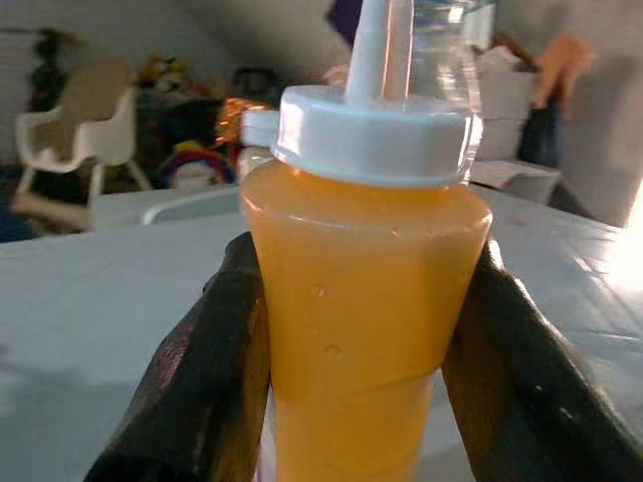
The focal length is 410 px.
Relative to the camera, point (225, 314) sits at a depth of 61 millimeters.
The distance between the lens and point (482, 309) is 66 millimeters.
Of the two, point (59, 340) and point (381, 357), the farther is point (59, 340).
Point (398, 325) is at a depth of 66 millimeters.
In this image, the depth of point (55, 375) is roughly 271 millimeters.
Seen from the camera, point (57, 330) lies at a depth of 320 millimeters.
